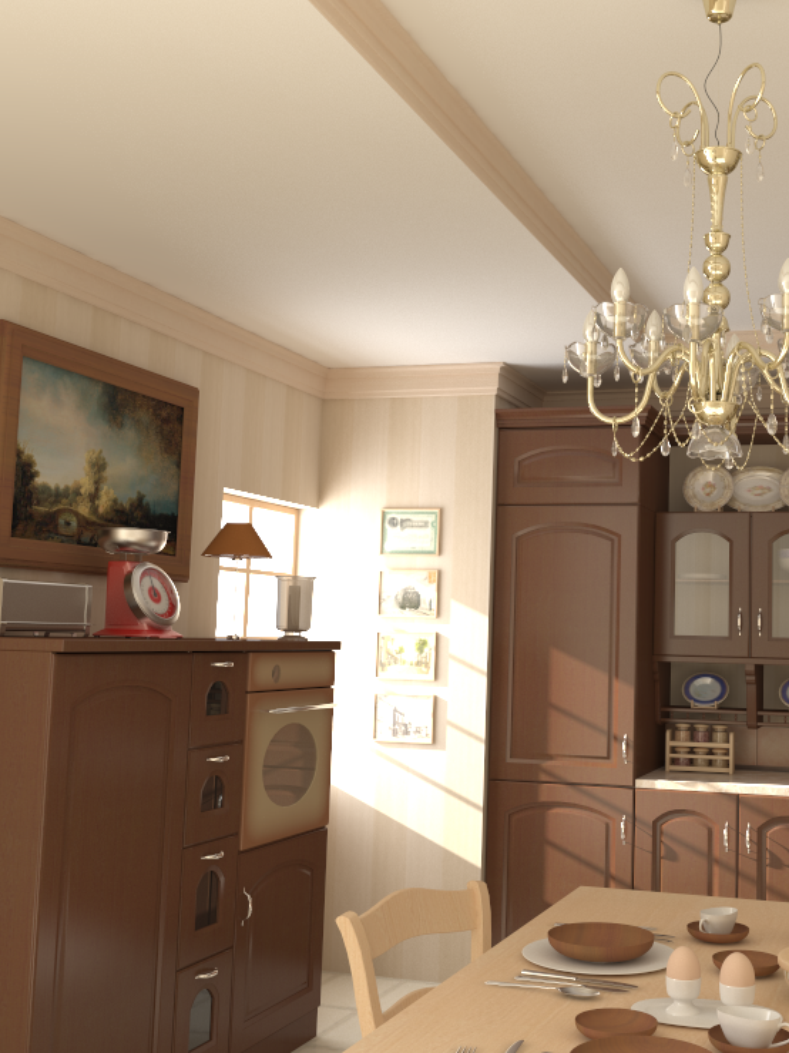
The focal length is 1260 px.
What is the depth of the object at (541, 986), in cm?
217.1
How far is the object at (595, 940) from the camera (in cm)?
240.7
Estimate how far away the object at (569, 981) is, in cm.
220.8
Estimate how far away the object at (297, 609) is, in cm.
439.1
